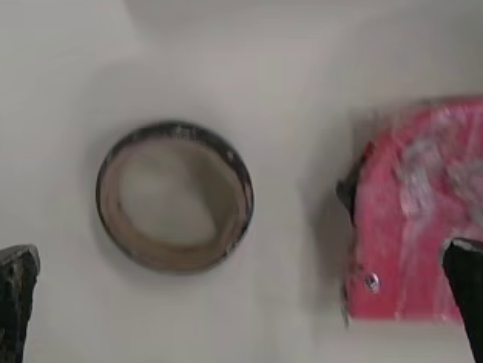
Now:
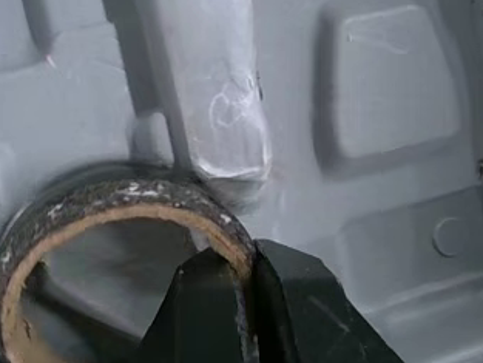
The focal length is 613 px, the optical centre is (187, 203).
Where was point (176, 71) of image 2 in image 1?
out of view
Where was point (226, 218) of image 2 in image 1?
moved
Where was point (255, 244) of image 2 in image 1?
on the gripper
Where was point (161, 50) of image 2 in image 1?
out of view
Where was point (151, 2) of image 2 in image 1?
out of view
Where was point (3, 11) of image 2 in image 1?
out of view
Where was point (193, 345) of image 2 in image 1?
on the gripper
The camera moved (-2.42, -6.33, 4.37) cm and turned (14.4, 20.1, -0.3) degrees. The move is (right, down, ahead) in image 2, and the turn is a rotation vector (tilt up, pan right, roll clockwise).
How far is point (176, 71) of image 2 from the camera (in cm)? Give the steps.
In image 1: out of view, so can't triangulate
Depth by eye ~ 9.9 cm
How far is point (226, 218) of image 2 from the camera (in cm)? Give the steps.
In image 1: it moved, so can't triangulate
Depth by eye ~ 9.2 cm
